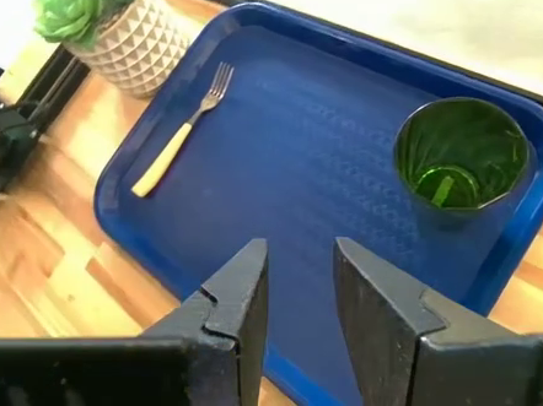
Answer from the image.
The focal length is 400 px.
sideways offset the fork at (181, 133) vs gripper
Roughly is fine. Reply in plain English.
12 centimetres to the left, roughly.

sideways offset the cup at (461, 156) vs gripper
Roughly is fine. Reply in plain English.
16 centimetres to the right, roughly.

Forward gap along the tool axis between gripper tips and the cup at (461, 156)? Roughly is fine. Reply in plain English.
About 25 centimetres.

How much does the wrist need to advance for the fingertips to be even with the fork at (181, 133)? Roughly is fine. Reply in plain English.
Around 41 centimetres to go.

